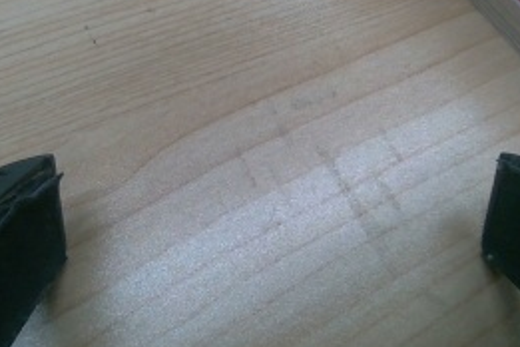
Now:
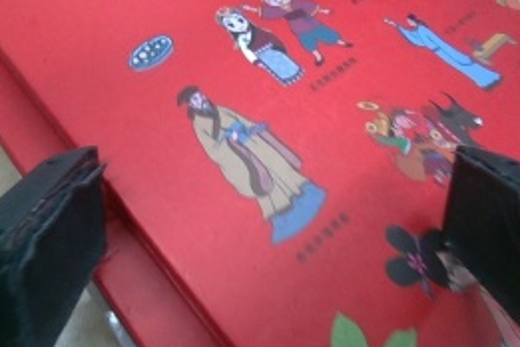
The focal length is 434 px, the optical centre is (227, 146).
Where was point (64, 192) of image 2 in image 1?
on the gripper
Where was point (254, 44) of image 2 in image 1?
out of view
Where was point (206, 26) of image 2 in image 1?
out of view
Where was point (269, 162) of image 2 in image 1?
out of view
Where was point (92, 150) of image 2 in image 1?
on the gripper
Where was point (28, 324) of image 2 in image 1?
on the gripper
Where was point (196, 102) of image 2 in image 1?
out of view
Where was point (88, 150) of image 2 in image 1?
on the gripper
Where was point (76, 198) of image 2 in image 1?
on the gripper
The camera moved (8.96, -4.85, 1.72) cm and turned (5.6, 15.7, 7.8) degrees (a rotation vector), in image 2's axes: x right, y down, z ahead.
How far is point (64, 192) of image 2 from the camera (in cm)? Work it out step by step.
Same point in image 1: it moves with the camera, so can't triangulate
Estimated depth ≈ 7.3 cm
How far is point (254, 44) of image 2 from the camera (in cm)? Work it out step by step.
Same point in image 1: out of view, so can't triangulate
Estimated depth ≈ 11.8 cm
